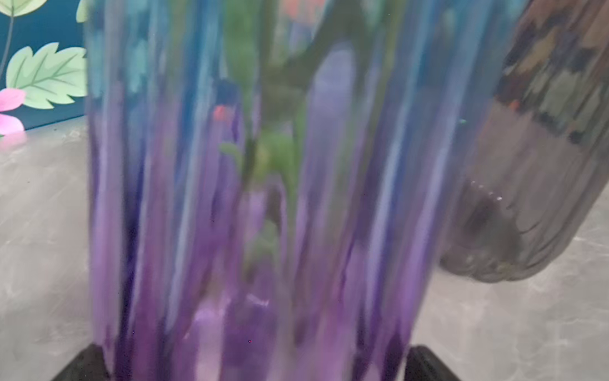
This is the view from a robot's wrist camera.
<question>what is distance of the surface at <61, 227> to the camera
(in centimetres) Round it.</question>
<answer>20</answer>
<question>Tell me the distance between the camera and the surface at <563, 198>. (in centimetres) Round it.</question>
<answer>21</answer>
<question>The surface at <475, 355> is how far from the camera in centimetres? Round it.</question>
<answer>21</answer>
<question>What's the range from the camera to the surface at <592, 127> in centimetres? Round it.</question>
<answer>18</answer>
